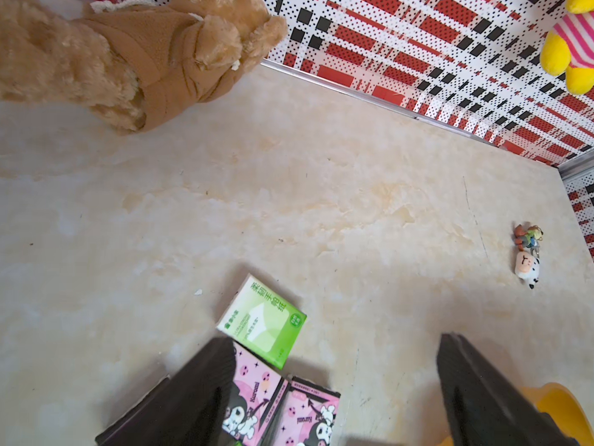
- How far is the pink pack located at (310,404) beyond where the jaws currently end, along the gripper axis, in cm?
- 9.2 cm
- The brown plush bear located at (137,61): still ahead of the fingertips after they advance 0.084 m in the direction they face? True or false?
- true
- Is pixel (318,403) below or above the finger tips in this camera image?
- below
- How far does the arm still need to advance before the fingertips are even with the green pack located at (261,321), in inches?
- 5.2 in
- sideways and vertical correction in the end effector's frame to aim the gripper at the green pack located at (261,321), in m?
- left 0.071 m, then down 0.146 m
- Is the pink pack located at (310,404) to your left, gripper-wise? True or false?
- true
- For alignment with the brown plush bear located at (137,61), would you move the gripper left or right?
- left
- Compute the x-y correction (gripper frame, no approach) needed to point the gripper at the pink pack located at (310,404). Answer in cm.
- left 2.3 cm, then down 20.4 cm
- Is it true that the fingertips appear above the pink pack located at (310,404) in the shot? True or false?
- true
